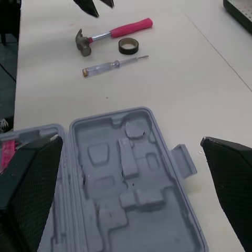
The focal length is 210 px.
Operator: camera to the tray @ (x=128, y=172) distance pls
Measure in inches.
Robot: That's 9.9 in.
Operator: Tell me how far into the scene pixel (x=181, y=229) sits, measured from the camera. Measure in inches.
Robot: Maybe 8.7 in.
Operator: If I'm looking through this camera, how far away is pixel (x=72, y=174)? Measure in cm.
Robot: 25.0 cm, roughly.
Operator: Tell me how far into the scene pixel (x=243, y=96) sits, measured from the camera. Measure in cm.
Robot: 34.9 cm.
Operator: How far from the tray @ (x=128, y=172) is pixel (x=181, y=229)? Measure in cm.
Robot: Estimated: 8.4 cm.
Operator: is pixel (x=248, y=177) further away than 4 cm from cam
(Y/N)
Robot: Y
